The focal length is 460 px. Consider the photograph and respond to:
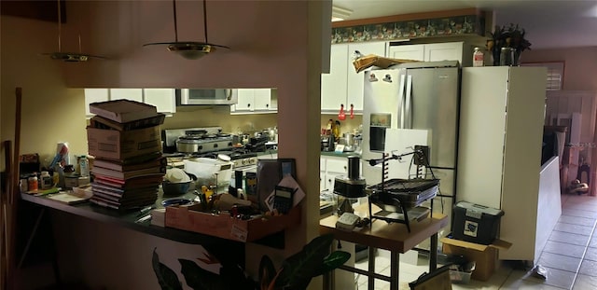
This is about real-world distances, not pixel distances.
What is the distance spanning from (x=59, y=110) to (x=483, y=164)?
3.42 m

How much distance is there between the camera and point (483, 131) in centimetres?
406

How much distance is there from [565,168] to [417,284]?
641 cm

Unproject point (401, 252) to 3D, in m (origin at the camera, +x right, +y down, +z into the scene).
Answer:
(0.47, 0.49, 2.11)

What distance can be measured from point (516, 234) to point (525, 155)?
0.72m

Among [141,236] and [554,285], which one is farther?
[554,285]

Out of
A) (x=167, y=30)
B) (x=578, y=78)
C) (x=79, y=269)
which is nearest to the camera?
(x=167, y=30)

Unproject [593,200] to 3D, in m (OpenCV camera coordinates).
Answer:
(4.52, 0.84, 7.02)

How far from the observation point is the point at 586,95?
7324mm

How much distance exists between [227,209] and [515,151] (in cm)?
289

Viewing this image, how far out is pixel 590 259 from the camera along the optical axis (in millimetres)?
4438

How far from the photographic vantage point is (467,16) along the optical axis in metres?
4.59

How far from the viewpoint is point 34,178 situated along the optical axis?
2.75 meters

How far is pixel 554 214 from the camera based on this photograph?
5488 mm

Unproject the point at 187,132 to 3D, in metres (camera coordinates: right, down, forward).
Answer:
(-1.16, -0.13, 4.78)

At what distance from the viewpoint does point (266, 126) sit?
600 cm

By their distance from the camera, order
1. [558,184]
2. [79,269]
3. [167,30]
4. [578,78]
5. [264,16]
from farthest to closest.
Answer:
[578,78]
[558,184]
[79,269]
[167,30]
[264,16]

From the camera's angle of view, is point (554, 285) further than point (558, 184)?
No

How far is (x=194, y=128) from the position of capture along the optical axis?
4.93 m

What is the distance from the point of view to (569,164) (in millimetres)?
7477

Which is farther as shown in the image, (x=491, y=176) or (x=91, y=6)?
(x=491, y=176)

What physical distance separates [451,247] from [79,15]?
11.2 feet

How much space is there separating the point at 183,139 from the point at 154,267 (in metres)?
2.68
